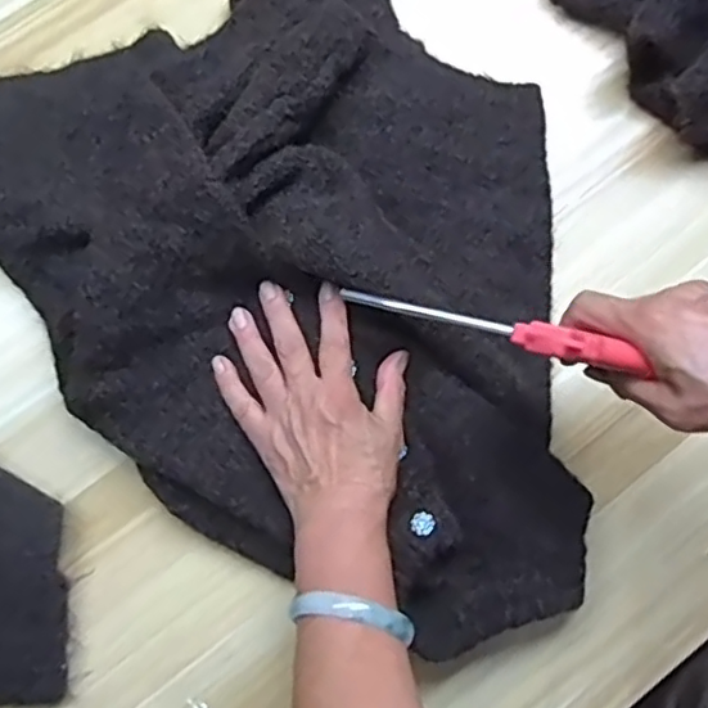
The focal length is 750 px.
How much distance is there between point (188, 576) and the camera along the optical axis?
0.520 meters

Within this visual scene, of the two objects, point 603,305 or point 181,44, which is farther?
point 181,44

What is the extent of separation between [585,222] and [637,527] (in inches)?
8.82

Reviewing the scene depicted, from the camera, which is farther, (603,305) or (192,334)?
(192,334)

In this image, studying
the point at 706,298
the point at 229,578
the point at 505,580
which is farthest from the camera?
the point at 229,578

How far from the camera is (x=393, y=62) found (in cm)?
55.0

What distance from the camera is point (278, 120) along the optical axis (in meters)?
0.483

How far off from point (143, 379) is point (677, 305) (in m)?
0.326

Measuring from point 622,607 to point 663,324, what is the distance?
236 millimetres

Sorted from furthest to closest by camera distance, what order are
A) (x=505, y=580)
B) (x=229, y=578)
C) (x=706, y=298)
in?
(x=229, y=578) > (x=505, y=580) > (x=706, y=298)

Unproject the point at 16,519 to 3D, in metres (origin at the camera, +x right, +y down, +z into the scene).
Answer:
(-0.220, 0.107, 0.486)

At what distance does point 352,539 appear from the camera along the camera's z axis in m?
0.445

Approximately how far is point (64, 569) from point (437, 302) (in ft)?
1.021

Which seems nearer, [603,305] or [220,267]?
[603,305]

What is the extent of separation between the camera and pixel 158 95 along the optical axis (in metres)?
0.498

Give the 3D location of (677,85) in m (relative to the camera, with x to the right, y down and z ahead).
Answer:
(0.233, -0.194, 0.535)

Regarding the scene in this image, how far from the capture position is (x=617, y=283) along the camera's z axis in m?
0.571

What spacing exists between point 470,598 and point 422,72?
1.230 ft

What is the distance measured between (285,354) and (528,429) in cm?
16.9

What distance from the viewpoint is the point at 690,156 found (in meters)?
0.583

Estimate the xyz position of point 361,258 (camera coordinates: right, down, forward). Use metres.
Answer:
(0.005, -0.062, 0.478)

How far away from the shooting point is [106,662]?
1.665 feet

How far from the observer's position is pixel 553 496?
19.66 inches
